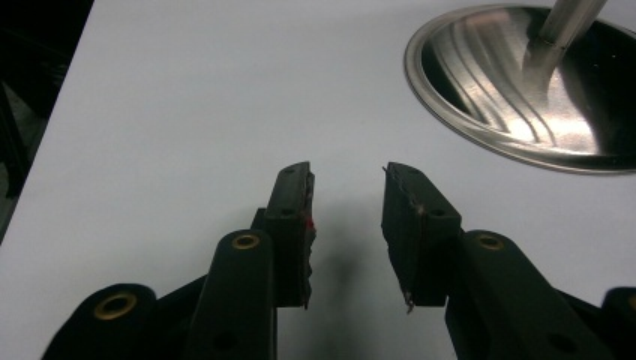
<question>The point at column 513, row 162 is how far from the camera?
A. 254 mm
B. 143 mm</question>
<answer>B</answer>
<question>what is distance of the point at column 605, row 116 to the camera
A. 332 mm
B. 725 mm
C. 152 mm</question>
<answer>C</answer>
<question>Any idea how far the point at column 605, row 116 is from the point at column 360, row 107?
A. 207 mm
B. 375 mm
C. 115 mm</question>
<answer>C</answer>
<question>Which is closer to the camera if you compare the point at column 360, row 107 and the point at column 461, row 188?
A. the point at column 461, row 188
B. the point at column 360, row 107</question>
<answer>A</answer>
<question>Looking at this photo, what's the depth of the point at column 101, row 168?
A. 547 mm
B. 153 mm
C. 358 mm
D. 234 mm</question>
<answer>B</answer>
